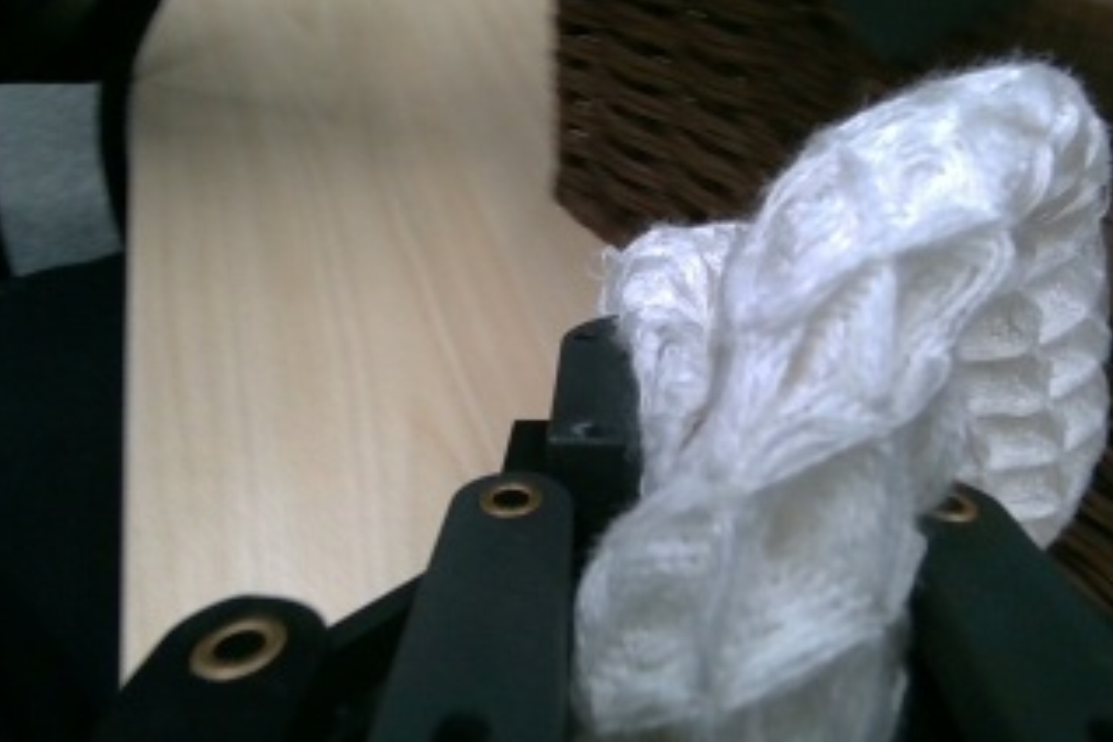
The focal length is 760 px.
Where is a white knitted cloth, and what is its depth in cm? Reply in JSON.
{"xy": [862, 330], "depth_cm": 6.3}
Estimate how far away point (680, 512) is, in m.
0.062
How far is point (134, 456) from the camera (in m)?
0.186
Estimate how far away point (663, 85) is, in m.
0.191
